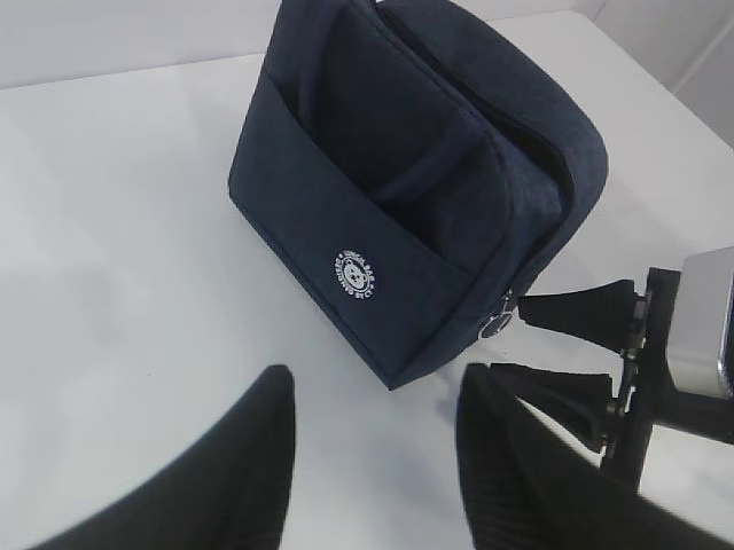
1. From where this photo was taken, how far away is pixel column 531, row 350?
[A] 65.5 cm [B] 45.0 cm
B
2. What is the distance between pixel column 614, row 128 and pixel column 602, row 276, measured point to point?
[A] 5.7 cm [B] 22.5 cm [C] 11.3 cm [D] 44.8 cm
B
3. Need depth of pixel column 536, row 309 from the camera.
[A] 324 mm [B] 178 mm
A
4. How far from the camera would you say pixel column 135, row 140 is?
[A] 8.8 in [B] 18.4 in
B
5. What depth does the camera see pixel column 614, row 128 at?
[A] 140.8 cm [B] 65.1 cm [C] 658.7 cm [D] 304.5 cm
B
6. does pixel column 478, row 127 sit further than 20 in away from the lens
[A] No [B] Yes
A
